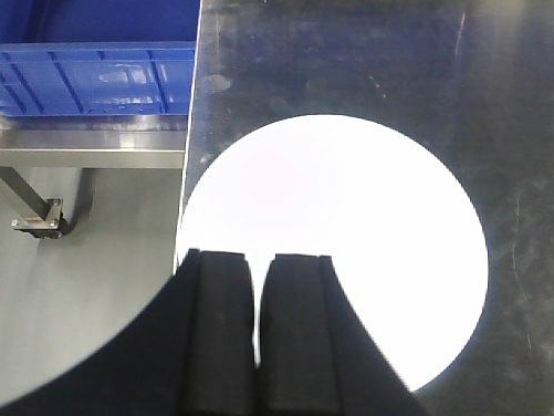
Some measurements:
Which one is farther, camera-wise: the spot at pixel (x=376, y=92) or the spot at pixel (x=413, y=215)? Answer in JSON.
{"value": "spot at pixel (x=376, y=92)"}
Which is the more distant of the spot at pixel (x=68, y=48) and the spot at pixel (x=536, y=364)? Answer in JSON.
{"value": "spot at pixel (x=68, y=48)"}
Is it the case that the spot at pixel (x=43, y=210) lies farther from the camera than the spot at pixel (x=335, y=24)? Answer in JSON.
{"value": true}
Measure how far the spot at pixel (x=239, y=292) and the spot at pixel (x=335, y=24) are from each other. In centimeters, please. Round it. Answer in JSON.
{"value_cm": 38}
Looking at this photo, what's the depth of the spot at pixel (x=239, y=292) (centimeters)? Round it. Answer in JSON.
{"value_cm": 10}
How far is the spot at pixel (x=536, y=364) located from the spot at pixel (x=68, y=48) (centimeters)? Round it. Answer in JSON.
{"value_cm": 67}
